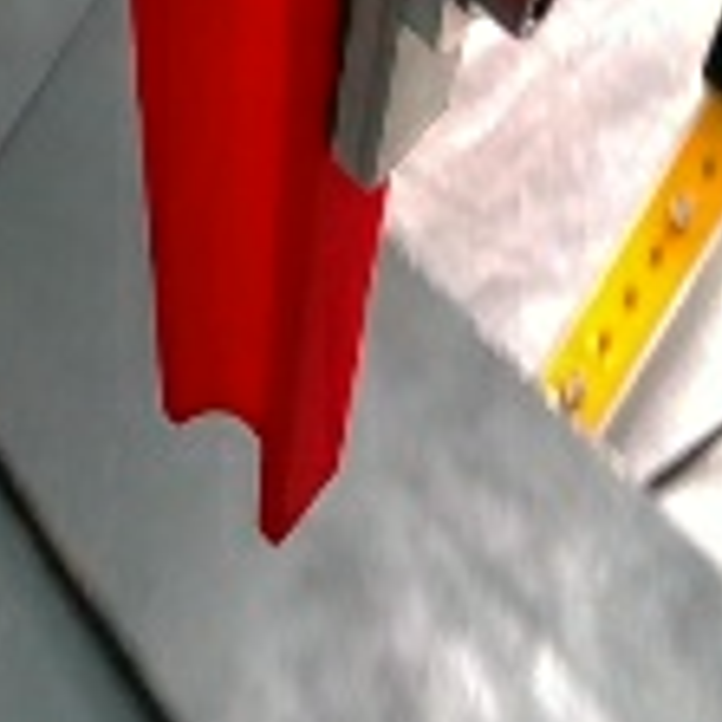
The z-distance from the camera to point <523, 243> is 57.3cm.
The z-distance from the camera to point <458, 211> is 57.5cm.
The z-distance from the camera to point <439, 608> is 39.4cm.
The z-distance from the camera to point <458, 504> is 42.0cm.
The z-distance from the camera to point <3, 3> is 47.5cm.
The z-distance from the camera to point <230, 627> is 37.1cm.
